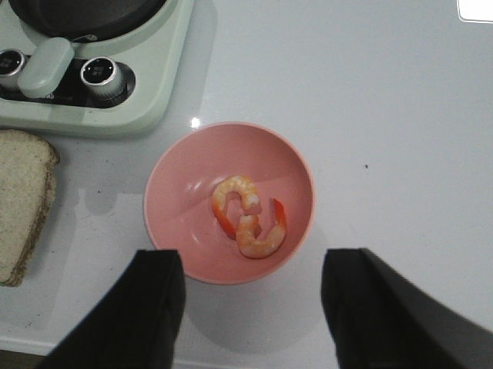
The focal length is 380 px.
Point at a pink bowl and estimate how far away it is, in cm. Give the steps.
Pixel: (219, 150)
Edge pixels: (169, 149), (291, 255)
Size in the image = sqrt((291 - 169)^2 + (255 - 149)^2) = 162 px
Physical size: about 13.2 cm
Distance from the camera = focal length * physical size / size in the image = 380 * 13.2 / 162 = 31.0 cm
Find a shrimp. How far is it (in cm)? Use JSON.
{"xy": [252, 247], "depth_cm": 31.9}
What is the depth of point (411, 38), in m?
0.42
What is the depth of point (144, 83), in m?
0.34
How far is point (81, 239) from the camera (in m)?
0.35
